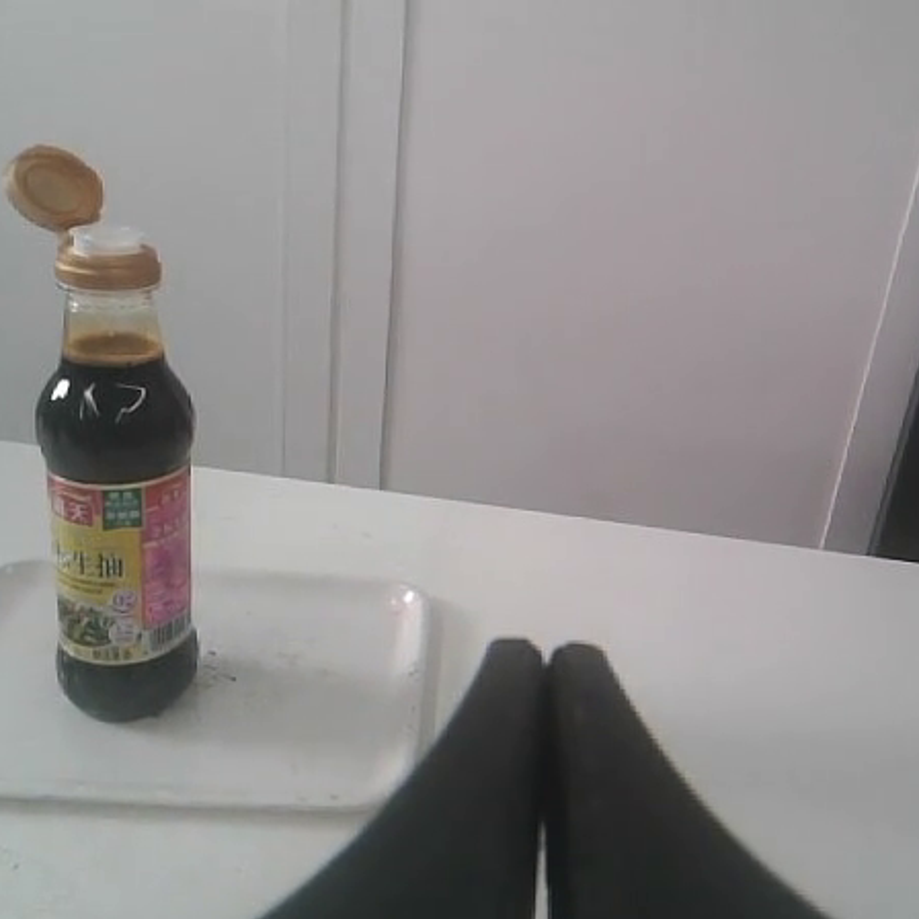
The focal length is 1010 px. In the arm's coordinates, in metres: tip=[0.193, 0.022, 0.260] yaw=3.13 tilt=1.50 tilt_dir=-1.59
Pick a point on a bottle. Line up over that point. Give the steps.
Bottle: pixel (117, 421)
Going straight down, the gripper lands: below the picture
Offset right in the picture ≈ -0.174 m
Offset up in the picture ≈ 0.312 m
Picture right, in the arm's axes = (cos(yaw), sin(yaw)) = (cos(3.13), sin(3.13)) = (-1.000, 0.012)
Picture up, in the arm's axes = (-sin(yaw), cos(yaw)) = (-0.012, -1.000)
Move = offset right × picture right + offset up × picture up = -0.174 × (-1.000, 0.012) + 0.312 × (-0.012, -1.000) = (0.170, -0.314) m
Target = tip + move = (0.193, 0.022) + (0.170, -0.314) = (0.363, -0.292) m
Length of the move = √(0.170² + (-0.314)²) = 0.357 m
Lined up before the move (within 0.02 m)? 0.357 ≥ 0.02, so no
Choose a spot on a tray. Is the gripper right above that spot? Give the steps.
Tray: pixel (298, 716)
Going straight down, the gripper lands: below the picture
Offset right in the picture ≈ -0.104 m
Offset up in the picture ≈ 0.320 m
Picture right, in the arm's axes = (cos(yaw), sin(yaw)) = (cos(3.13), sin(3.13)) = (-1.000, 0.012)
Picture up, in the arm's axes = (-sin(yaw), cos(yaw)) = (-0.012, -1.000)
Move = offset right × picture right + offset up × picture up = -0.104 × (-1.000, 0.012) + 0.320 × (-0.012, -1.000) = (0.100, -0.321) m
Target = tip + move = (0.193, 0.022) + (0.100, -0.321) = (0.293, -0.299) m
Length of the move = √(0.100² + (-0.321)²) = 0.336 m
Lined up (within 0.02 m)? 0.336 ≥ 0.02, so no
